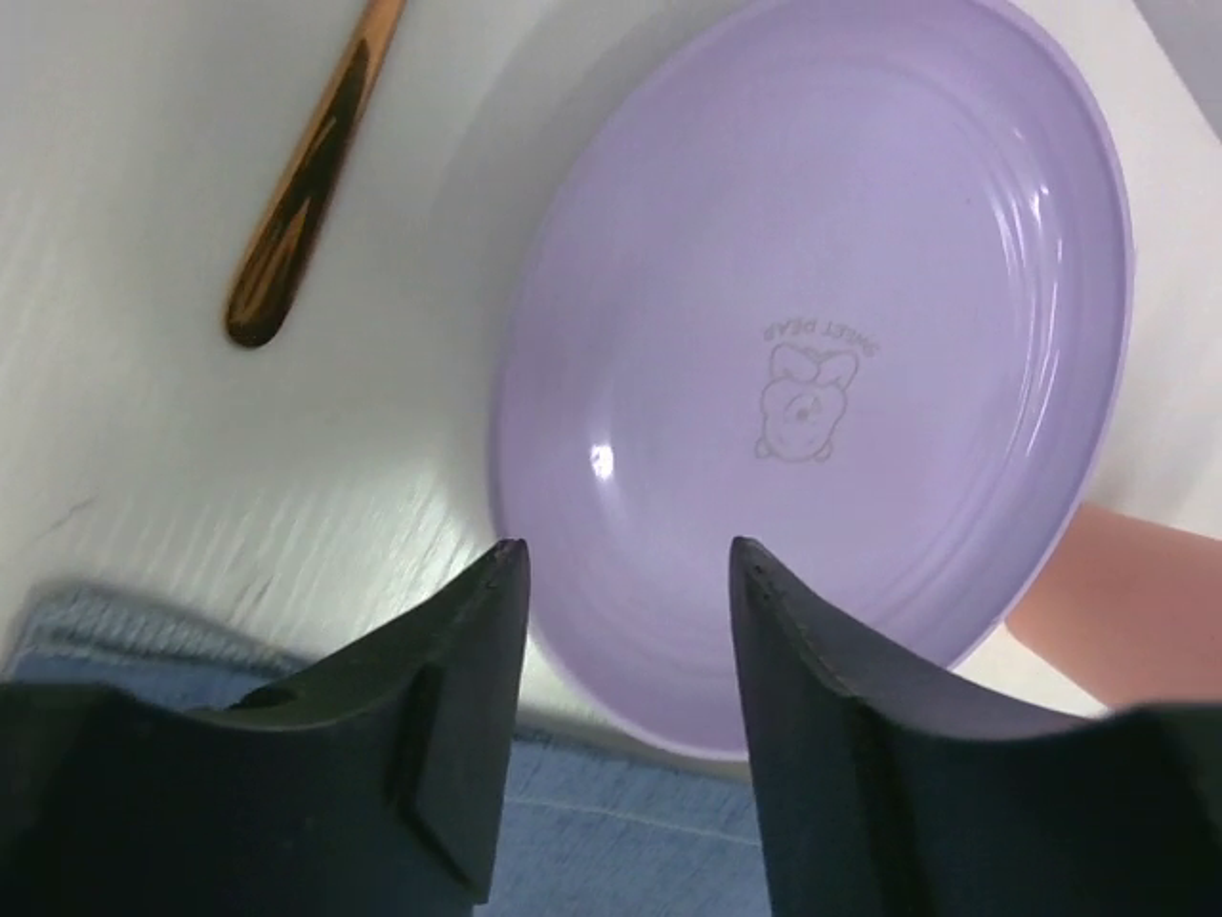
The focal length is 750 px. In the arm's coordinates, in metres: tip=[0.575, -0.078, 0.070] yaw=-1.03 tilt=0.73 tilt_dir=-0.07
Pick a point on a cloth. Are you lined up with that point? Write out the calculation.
Cloth: at (608, 835)
Going straight down, the gripper lands at: (551, 496)
Gap right in the picture ≈ 0.014 m
Gap up in the picture ≈ -0.111 m
Picture right, in the arm's axes = (cos(yaw), sin(yaw)) = (cos(-1.03), sin(-1.03)) = (0.515, -0.857)
Picture up, in the arm's axes = (-sin(yaw), cos(yaw)) = (0.857, 0.515)
Move = gap right × picture right + gap up × picture up = 0.014 × (0.515, -0.857) + (-0.111) × (0.857, 0.515) = (-0.088, -0.069) m
New position = tip + move = (0.575, -0.078) + (-0.088, -0.069) = (0.487, -0.147) m
Distance to move = √((-0.088)² + (-0.069)²) = 0.112 m
Lined up (within 0.02 m)? 0.112 ≥ 0.02, so no
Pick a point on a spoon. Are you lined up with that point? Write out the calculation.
Spoon: at (273, 266)
Going straight down, the gripper lands at: (551, 496)
Gap right in the picture ≈ -0.056 m
Gap up in the picture ≈ 0.057 m
Picture right, in the arm's axes = (cos(yaw), sin(yaw)) = (cos(-1.03), sin(-1.03)) = (0.515, -0.857)
Picture up, in the arm's axes = (-sin(yaw), cos(yaw)) = (0.857, 0.515)
Move = gap right × picture right + gap up × picture up = -0.056 × (0.515, -0.857) + 0.057 × (0.857, 0.515) = (0.020, 0.077) m
New position = tip + move = (0.575, -0.078) + (0.020, 0.077) = (0.595, -0.001) m
Distance to move = √(0.020² + 0.077²) = 0.080 m
Lined up (within 0.02 m)? 0.080 ≥ 0.02, so no
